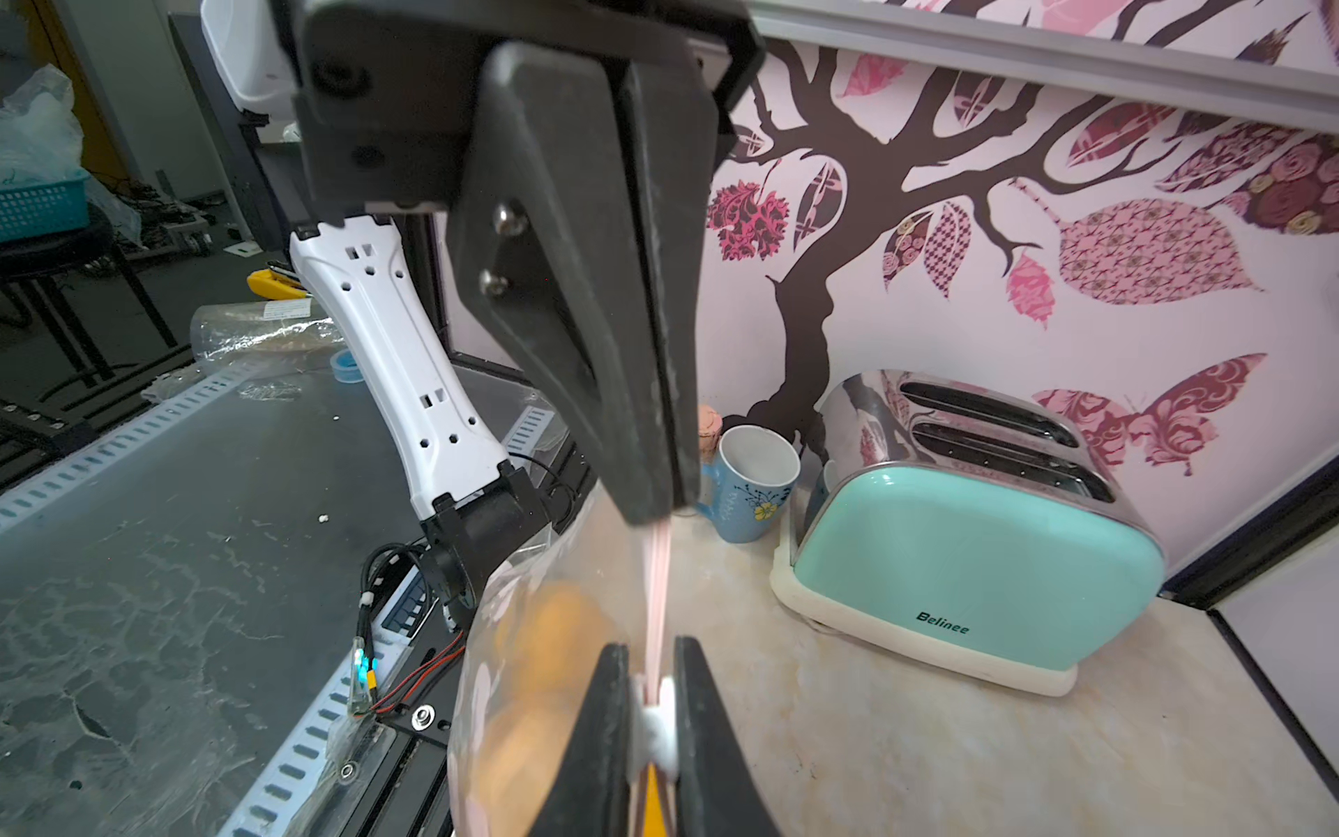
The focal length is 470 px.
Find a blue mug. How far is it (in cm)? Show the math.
Location: (760, 451)
Endpoints: (716, 530), (775, 432)
Span in the image = sqrt((775 - 716)^2 + (530 - 432)^2) = 114 px
Actual span: about 11.4 cm
Distance = focal length * actual span / span in the image = 470 * 11.4 / 114 = 47.0 cm
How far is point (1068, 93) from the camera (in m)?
0.38
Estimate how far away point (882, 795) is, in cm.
35.9
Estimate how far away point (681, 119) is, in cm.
9.3
